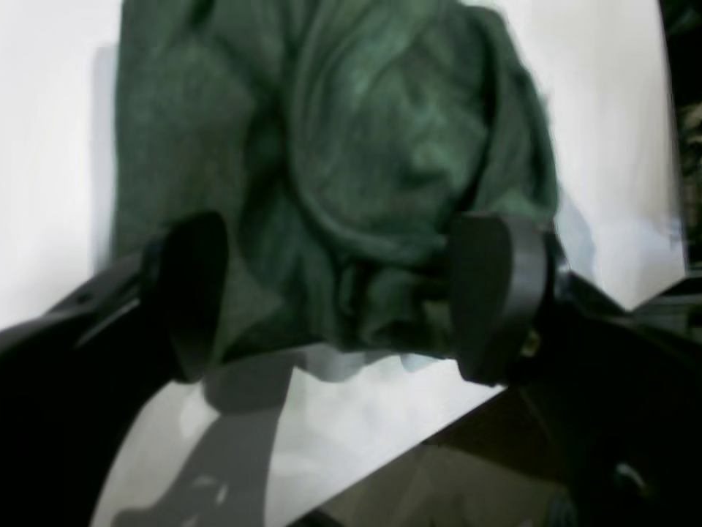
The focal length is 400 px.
Depth check: is the spot at pixel (583, 241) in front of the spot at pixel (651, 129) from the camera's point of view?
Yep.
What is the depth value of the spot at pixel (175, 481)? Round it.
14 cm.
The spot at pixel (307, 452) or the spot at pixel (14, 226), which one's closer?
The spot at pixel (14, 226).
Checking: how far is the spot at pixel (23, 35) from my camera right now? Round it.
12 cm.
